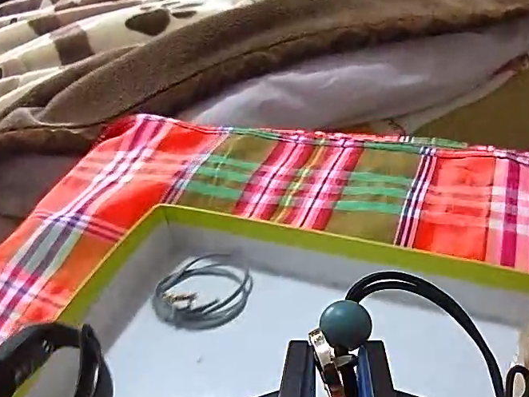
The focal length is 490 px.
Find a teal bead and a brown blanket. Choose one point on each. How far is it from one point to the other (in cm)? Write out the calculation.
Teal bead: at (344, 326), depth ≈ 11.9 cm
Brown blanket: at (189, 41), depth ≈ 50.6 cm
Gap in the image plane ≈ 28.7 cm
Depth gap = 50.6 - 11.9 = 38.7 cm
Total distance = sqrt(gap in the image plane^2 + depth gap^2) = sqrt(28.7^2 + 38.7^2) = 48.2 cm
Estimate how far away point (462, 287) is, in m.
0.226
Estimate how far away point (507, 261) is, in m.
0.255
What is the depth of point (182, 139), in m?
0.373
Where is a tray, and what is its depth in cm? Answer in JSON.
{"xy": [180, 383], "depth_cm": 21.9}
